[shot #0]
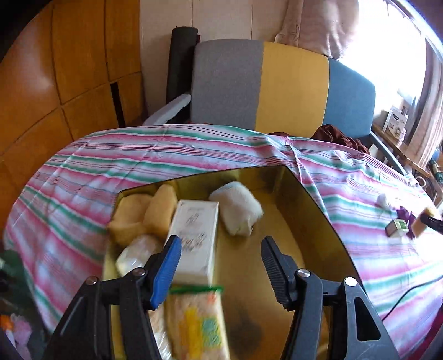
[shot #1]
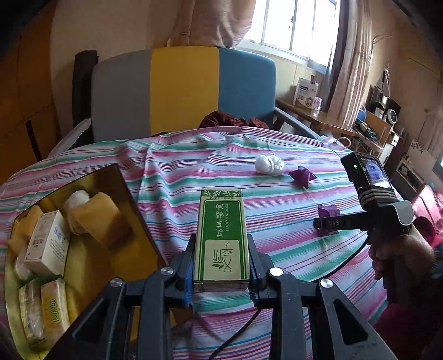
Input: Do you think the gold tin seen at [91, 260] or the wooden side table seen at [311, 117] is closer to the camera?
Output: gold tin
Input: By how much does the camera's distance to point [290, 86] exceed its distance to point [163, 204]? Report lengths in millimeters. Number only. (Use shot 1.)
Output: 901
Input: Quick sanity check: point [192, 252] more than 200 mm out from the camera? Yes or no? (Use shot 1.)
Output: No
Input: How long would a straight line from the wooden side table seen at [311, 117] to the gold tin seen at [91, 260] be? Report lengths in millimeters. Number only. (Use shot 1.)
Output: 1178
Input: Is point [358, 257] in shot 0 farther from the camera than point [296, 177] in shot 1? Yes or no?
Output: No
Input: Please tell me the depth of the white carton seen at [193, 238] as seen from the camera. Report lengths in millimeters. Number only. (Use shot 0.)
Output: 176
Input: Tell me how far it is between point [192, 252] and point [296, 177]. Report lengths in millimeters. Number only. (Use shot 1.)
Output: 336
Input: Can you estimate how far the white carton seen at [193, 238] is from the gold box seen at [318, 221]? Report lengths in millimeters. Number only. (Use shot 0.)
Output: 166
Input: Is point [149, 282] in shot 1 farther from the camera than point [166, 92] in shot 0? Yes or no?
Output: No
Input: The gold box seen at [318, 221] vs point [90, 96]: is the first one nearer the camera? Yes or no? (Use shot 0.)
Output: Yes
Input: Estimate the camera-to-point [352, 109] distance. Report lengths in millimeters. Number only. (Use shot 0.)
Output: 669
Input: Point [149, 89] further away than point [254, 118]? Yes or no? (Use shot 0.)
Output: Yes
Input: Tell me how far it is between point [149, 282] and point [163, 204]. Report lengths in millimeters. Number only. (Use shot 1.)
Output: 199
